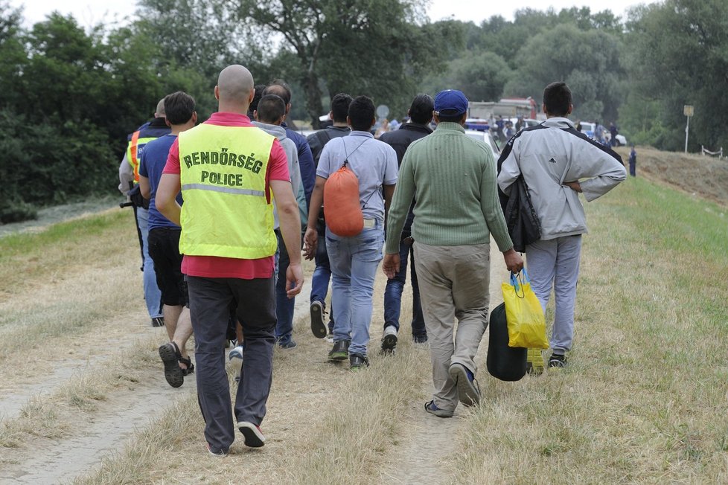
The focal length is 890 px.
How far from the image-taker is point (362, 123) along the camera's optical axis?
6.80 m

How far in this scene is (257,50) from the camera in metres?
50.6

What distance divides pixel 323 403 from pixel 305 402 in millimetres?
138

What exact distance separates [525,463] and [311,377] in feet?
8.47

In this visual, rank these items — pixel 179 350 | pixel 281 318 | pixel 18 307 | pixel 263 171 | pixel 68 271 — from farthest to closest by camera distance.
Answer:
pixel 68 271
pixel 18 307
pixel 281 318
pixel 179 350
pixel 263 171

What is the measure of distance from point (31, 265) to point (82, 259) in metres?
0.81

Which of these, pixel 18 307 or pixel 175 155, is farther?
pixel 18 307

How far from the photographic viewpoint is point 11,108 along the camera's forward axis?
2742 cm

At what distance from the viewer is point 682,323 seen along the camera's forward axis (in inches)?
290

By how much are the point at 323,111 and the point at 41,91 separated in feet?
98.5

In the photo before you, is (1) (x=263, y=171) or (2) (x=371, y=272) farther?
(2) (x=371, y=272)

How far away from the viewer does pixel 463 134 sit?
5.56m

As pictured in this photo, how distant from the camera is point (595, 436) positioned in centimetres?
468

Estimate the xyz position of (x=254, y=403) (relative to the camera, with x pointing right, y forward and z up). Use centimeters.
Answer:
(-59, 479, -87)

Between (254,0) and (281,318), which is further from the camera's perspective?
(254,0)

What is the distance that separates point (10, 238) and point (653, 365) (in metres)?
13.7

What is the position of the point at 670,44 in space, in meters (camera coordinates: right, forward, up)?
(17.81, 51.62, 11.53)

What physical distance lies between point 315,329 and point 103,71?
23615 millimetres

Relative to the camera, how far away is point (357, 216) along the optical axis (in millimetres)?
6523

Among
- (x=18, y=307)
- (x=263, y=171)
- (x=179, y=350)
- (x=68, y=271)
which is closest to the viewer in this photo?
(x=263, y=171)

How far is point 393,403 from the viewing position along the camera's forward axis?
5.58m

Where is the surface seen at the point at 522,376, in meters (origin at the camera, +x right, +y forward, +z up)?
(1.00, 5.63, -0.85)

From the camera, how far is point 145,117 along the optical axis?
29.8 meters
